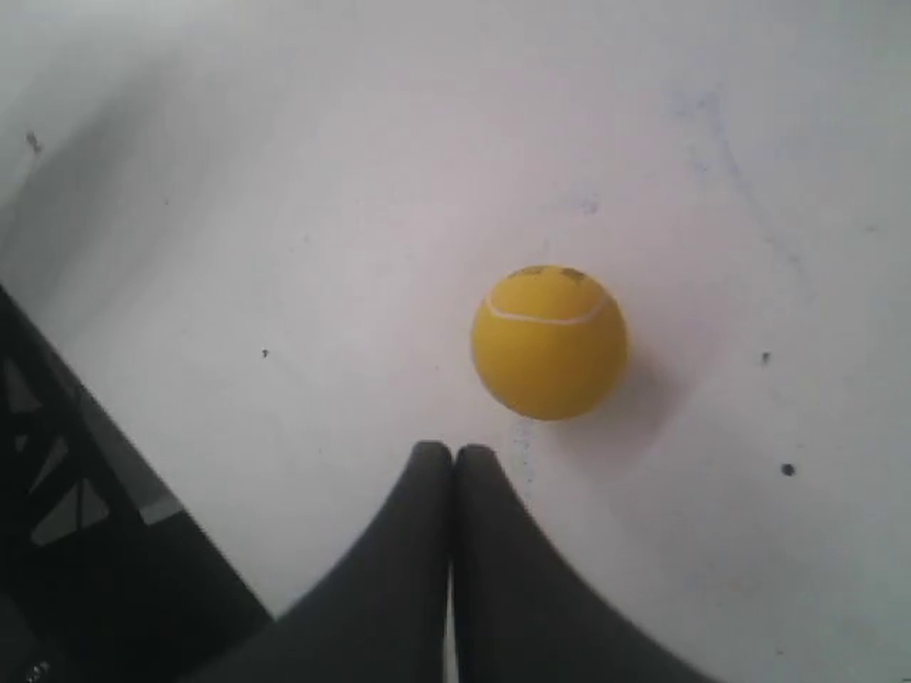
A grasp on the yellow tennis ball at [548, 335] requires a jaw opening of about 5.5cm.
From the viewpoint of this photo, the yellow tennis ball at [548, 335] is 23.8cm away.
